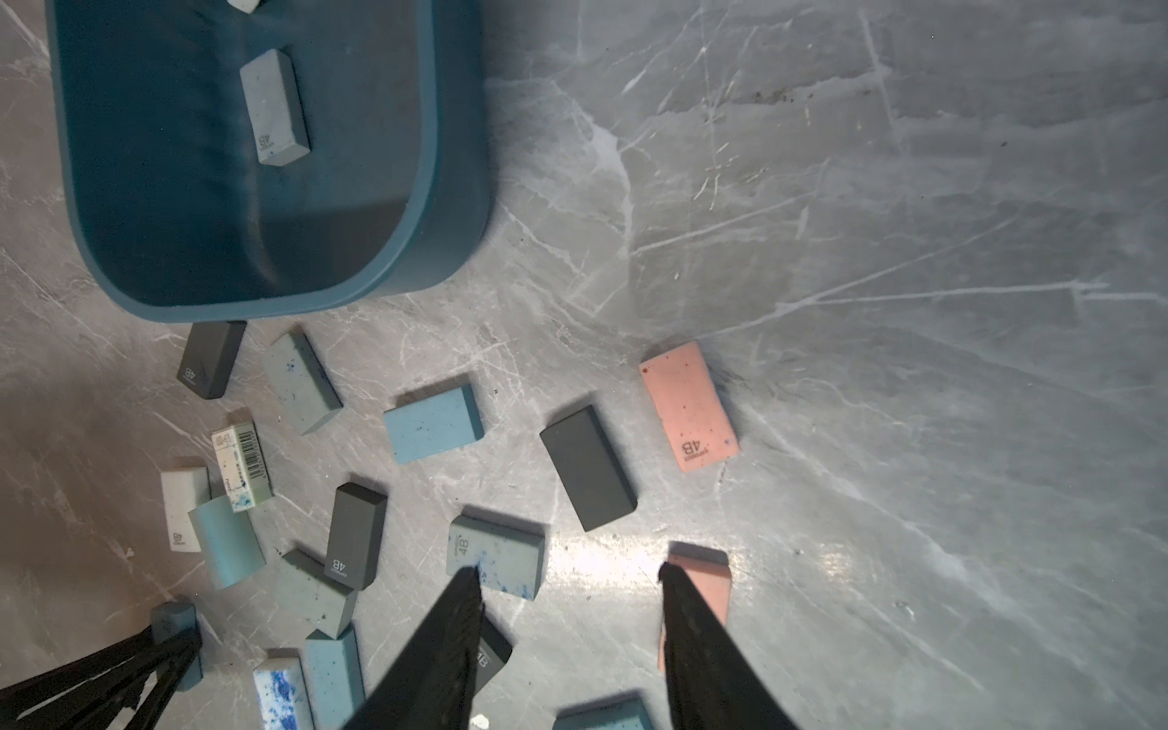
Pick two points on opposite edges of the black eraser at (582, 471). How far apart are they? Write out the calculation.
True size ≈ 2.6 cm
Edges: (561, 481), (616, 456)
Size in the image = √((616 − 561)² + (481 − 456)²) = 60 px
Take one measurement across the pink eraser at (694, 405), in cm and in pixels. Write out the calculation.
True size ≈ 2.3 cm
Edges: (661, 419), (717, 396)
Size in the image = √((717 − 661)² + (419 − 396)²) = 61 px
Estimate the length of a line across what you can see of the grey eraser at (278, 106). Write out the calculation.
True size ≈ 2.7 cm
Edges: (248, 113), (300, 102)
Size in the image = √((300 − 248)² + (113 − 102)²) = 53 px
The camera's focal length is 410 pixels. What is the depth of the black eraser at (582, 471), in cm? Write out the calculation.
Depth = focal length × true size ÷ size in the image = 410 × 2.6 ÷ 60 = 17.8 cm
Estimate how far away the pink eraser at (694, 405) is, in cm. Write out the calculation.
Depth = focal length × true size ÷ size in the image = 410 × 2.3 ÷ 61 = 15.5 cm
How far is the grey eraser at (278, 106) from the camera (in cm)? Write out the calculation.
Depth = focal length × true size ÷ size in the image = 410 × 2.7 ÷ 53 = 20.9 cm
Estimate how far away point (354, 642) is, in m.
0.22
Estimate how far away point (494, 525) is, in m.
0.19
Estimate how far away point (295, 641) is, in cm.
23.2
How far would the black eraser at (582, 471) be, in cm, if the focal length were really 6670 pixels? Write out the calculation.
Depth = focal length × true size ÷ size in the image = 6670 × 2.6 ÷ 60 = 289.0 cm
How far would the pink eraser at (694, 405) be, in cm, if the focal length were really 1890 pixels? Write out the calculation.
Depth = focal length × true size ÷ size in the image = 1890 × 2.3 ÷ 61 = 71.3 cm
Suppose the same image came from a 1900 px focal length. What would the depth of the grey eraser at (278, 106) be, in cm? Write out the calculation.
Depth = focal length × true size ÷ size in the image = 1900 × 2.7 ÷ 53 = 96.8 cm
